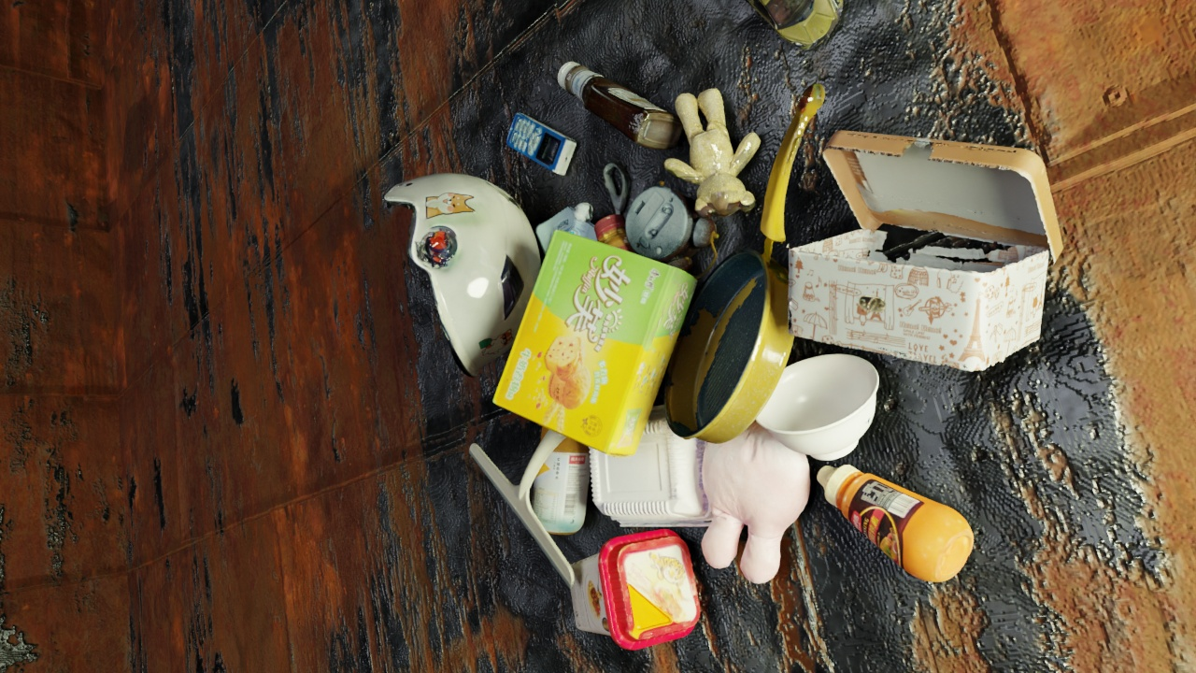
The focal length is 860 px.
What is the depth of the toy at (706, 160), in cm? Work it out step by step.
Opposite edges: (710, 88), (710, 215)
Real size ≈ 13.8 cm
Apparent size = 215 − 88 = 127 px
Depth = focal length × real size ÷ apparent size = 860 × 13.8 ÷ 127 = 93.4 cm
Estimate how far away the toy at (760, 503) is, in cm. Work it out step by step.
Opposite edges: (756, 425), (756, 584)
Real size ≈ 16.1 cm
Apparent size = 584 − 425 = 159 px
Depth = focal length × real size ÷ apparent size = 860 × 16.1 ÷ 159 = 87.1 cm
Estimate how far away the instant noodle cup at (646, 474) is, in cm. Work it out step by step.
Opposite edges: (589, 466), (701, 466)
Real size ≈ 12.7 cm
Apparent size = 701 − 589 = 112 px
Depth = focal length × real size ÷ apparent size = 860 × 12.7 ÷ 112 = 97.5 cm
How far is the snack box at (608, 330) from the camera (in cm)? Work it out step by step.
Opposite edges: (629, 251), (562, 435)
Real size ≈ 21.3 cm
Apparent size = √((629 − 562)² + (435 − 251)²) = 196 px
Depth = focal length × real size ÷ apparent size = 860 × 21.3 ÷ 196 = 93.5 cm
